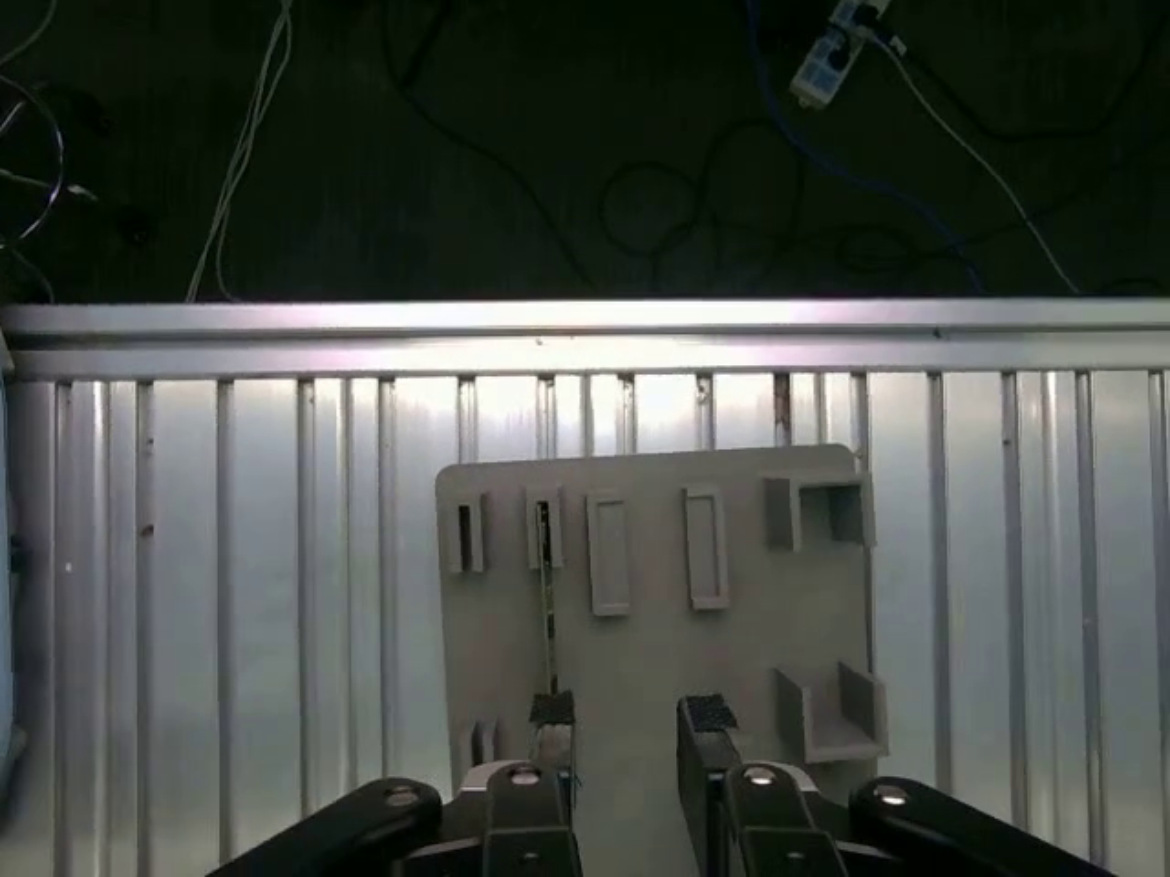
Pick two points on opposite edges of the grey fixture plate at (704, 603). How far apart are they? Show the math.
True span ≈ 20.9 cm
Edges: (446, 676), (869, 653)
Span in pixels = sqrt((869 - 446)^2 + (676 - 653)^2) = 424 px
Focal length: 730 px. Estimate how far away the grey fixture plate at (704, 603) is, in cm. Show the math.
Distance from the camera = focal length * true span / span in pixels = 730 * 20.9 / 424 = 36.0 cm
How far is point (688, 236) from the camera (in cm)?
120.4
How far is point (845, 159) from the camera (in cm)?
121.9
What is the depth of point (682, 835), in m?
0.352
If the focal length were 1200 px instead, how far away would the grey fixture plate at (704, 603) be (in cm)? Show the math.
Distance from the camera = focal length * true span / span in pixels = 1200 * 20.9 / 424 = 59.2 cm
